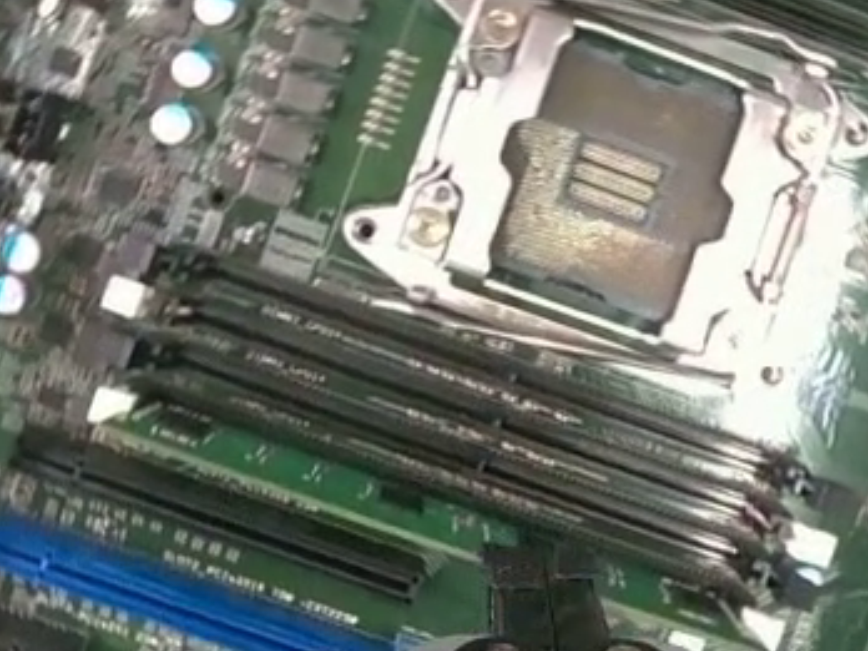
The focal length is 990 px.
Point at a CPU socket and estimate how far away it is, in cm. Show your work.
Location: (624, 155)
Edge pixels: (429, 126), (804, 232)
Size in pixels = sqrt((804 - 429)^2 + (232 - 126)^2) = 390 px
True size ≈ 8.4 cm
Distance from the camera = focal length * true size / size in pixels = 990 * 8.4 / 390 = 21.3 cm
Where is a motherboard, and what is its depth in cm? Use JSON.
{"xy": [475, 130], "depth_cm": 20.7}
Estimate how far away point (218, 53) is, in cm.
21.2
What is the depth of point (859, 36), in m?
0.21
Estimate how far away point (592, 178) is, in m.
0.21
